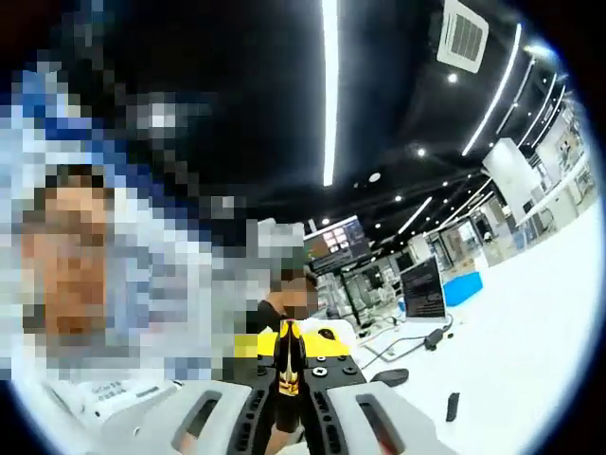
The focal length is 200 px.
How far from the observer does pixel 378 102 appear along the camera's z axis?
2025 millimetres

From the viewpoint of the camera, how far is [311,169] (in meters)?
2.86

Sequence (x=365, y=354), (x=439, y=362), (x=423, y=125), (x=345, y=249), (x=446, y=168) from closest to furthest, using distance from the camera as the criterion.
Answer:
(x=439, y=362)
(x=365, y=354)
(x=345, y=249)
(x=423, y=125)
(x=446, y=168)

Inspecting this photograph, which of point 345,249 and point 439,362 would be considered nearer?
point 439,362

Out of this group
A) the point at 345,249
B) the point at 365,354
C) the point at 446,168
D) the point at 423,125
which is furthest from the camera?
the point at 446,168

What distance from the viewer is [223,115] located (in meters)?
1.81

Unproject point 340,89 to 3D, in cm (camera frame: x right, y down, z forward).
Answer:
(55.3, -174.0, 182.0)

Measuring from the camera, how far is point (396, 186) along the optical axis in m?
3.67

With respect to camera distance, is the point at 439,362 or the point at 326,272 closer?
the point at 439,362

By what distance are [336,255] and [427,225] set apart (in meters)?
4.75

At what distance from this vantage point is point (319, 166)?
112.29 inches

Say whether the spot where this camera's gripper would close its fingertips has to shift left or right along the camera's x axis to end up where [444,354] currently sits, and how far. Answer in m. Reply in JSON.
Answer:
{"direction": "right", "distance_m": 0.363}

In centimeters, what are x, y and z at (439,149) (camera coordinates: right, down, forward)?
(292.3, -177.4, 289.8)

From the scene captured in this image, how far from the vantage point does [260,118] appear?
1.98 m

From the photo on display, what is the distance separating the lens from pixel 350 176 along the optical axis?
321.6cm

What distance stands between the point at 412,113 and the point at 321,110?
59.20 inches

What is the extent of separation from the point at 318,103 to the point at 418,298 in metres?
2.23

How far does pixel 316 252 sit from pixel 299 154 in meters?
1.58

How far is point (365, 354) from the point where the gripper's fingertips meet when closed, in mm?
707

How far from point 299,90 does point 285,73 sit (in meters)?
0.27

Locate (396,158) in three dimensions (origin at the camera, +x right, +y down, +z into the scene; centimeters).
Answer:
(182.7, -140.9, 300.6)

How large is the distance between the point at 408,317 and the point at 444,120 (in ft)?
11.66

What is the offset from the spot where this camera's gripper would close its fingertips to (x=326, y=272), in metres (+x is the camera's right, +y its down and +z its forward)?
(0.257, 0.223, 1.470)

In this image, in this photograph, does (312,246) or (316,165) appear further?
(316,165)

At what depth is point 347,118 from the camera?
87.65 inches

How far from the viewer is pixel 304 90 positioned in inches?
69.40

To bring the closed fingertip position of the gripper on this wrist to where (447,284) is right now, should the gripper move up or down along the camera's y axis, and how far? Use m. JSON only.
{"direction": "down", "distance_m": 0.164}
